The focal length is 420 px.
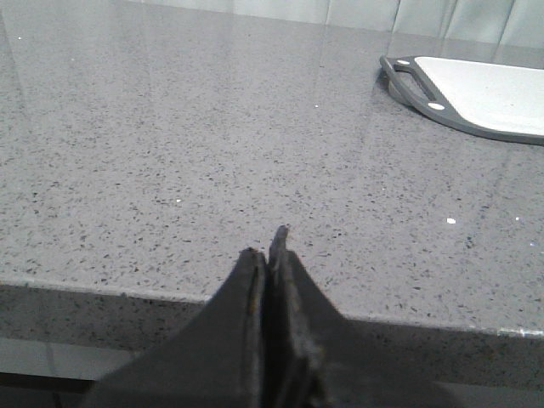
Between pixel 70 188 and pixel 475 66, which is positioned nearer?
pixel 70 188

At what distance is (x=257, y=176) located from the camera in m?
0.27

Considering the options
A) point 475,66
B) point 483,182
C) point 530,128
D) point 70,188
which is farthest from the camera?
point 475,66

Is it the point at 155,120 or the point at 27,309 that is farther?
the point at 155,120

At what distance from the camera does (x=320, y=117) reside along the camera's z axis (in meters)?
0.36

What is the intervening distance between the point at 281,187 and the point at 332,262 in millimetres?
69

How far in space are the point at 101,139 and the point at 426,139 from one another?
0.819 ft

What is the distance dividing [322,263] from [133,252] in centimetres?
9.1

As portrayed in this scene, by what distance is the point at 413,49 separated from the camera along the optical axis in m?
0.62

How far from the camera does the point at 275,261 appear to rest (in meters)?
0.11

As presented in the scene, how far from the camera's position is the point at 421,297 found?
191mm

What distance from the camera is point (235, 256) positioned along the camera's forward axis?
0.664 ft

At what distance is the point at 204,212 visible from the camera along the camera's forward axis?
0.23 meters

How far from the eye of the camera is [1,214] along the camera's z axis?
212mm

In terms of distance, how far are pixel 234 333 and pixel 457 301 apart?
0.508 ft

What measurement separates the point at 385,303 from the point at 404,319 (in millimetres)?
10

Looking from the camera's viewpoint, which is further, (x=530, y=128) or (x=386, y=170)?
(x=530, y=128)

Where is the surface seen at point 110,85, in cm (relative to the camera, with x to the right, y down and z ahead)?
(-14.5, -9.0, 37.7)

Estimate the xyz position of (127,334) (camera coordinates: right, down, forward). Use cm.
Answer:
(-6.4, 6.6, 18.5)

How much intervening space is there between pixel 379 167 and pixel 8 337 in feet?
0.77

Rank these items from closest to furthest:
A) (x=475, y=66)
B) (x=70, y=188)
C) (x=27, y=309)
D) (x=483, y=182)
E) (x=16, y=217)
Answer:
1. (x=27, y=309)
2. (x=16, y=217)
3. (x=70, y=188)
4. (x=483, y=182)
5. (x=475, y=66)

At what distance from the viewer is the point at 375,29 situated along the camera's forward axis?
2.364ft

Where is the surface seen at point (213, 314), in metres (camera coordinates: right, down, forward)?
(-0.011, 0.024, 0.077)
